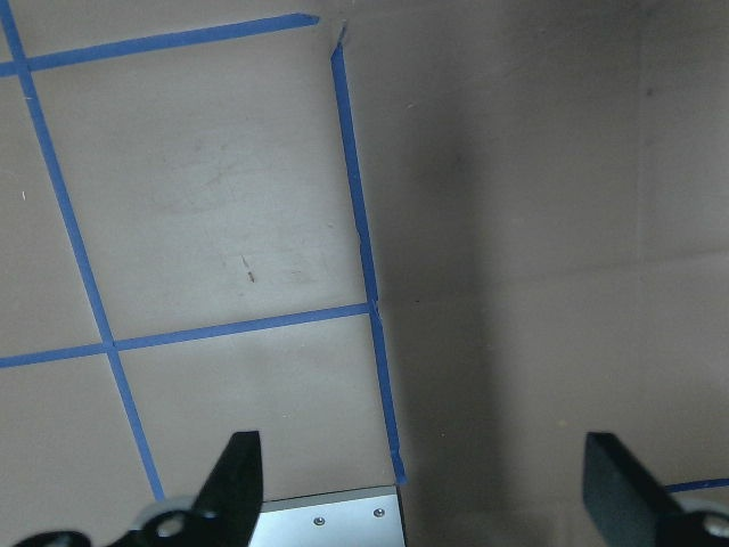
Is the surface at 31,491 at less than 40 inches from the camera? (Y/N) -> Y.
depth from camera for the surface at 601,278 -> 18.6 inches.
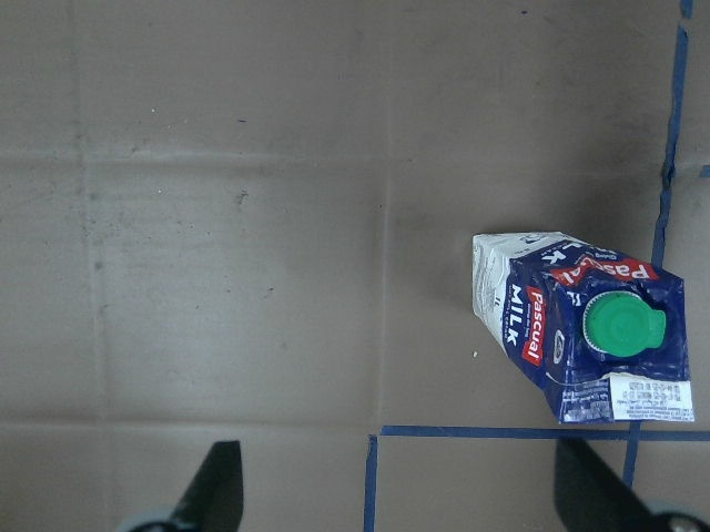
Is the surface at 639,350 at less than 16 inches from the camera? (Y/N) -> Y.
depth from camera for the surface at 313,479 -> 18.8 inches.
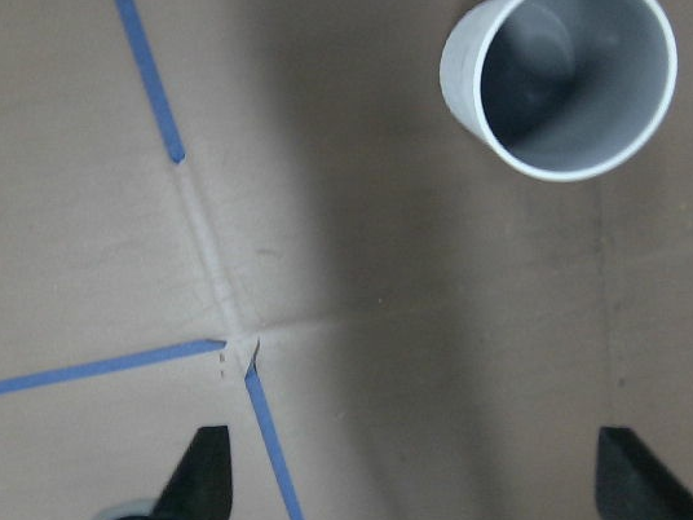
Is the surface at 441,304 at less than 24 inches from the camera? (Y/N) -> Y.
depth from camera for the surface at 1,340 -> 15.1 inches.
